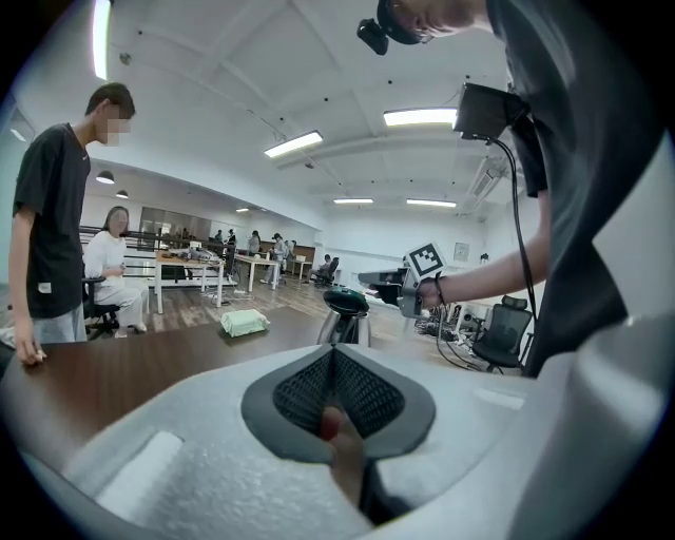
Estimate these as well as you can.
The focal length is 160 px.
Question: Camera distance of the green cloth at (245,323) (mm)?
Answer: ~538 mm

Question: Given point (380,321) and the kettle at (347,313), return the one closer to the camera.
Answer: the kettle at (347,313)

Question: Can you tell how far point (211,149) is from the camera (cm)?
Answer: ~237.6 cm

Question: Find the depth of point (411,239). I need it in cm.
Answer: ~472.7 cm

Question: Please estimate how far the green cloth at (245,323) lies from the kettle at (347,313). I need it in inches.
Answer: ~17.4 in

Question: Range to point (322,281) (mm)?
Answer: ~5570 mm

